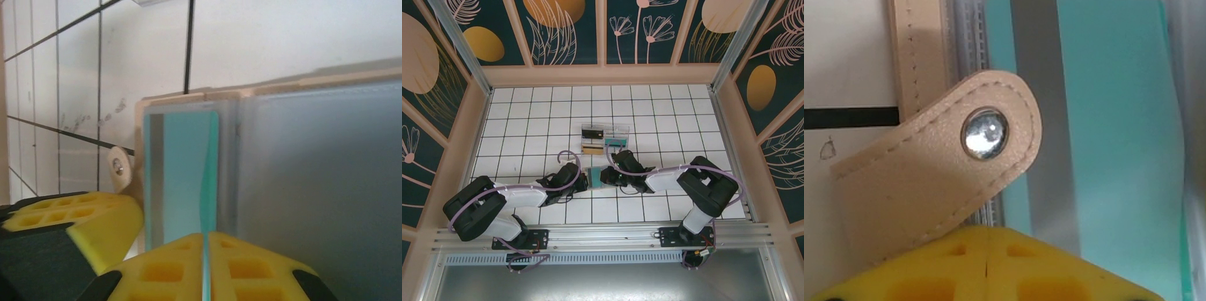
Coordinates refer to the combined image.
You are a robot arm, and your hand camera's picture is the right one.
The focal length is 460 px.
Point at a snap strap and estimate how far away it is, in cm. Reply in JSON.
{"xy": [959, 150], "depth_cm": 8.3}
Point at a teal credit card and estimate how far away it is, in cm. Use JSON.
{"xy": [1110, 115], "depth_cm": 11.0}
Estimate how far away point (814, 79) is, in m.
0.088
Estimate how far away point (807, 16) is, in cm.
8.8
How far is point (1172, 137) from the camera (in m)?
0.121
